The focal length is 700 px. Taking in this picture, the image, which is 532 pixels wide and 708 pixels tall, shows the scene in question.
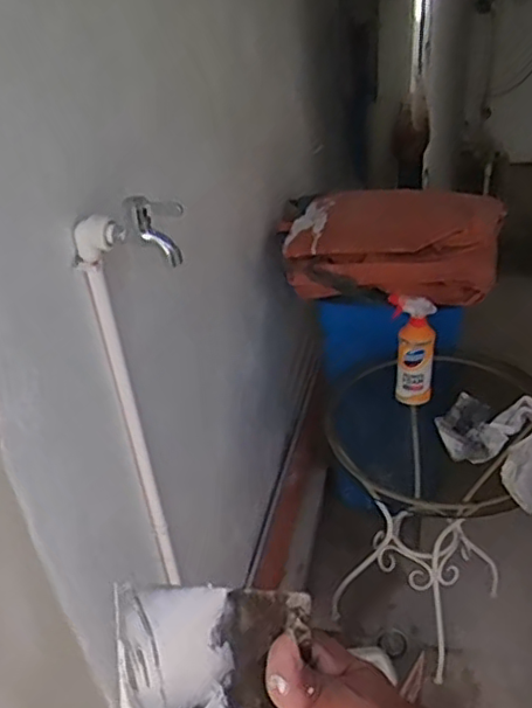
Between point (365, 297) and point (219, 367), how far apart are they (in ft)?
1.19

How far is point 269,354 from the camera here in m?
1.70

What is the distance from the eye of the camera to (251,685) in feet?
1.10

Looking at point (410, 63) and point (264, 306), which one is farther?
point (410, 63)

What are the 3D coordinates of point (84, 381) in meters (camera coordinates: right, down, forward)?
(-0.231, 0.035, 0.898)

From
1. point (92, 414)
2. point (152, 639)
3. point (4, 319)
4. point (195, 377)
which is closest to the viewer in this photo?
point (152, 639)

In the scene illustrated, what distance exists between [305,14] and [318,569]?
143.6 cm

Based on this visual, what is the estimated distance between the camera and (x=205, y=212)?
1.36 meters

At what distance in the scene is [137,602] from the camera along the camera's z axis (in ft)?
1.02

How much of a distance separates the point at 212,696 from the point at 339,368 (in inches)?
55.84

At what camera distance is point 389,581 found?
1715mm

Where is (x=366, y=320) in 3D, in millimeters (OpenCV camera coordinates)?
(223, -73, 1561)

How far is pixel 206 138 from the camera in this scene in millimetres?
1304

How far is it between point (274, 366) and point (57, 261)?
0.96 metres

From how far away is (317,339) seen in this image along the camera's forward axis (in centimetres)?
170.0

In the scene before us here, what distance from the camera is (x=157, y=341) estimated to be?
1495mm

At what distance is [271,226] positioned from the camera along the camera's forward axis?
170.5cm

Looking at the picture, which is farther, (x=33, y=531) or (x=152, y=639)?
(x=33, y=531)

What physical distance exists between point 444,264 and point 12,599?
41.79 inches

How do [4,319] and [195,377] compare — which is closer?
[4,319]

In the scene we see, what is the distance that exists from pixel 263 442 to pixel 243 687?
55.41 inches

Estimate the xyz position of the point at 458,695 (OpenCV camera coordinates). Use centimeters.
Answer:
(45.5, 80.7, 160.9)

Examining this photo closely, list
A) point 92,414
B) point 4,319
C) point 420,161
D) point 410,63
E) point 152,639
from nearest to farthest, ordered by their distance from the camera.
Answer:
point 152,639, point 4,319, point 92,414, point 410,63, point 420,161
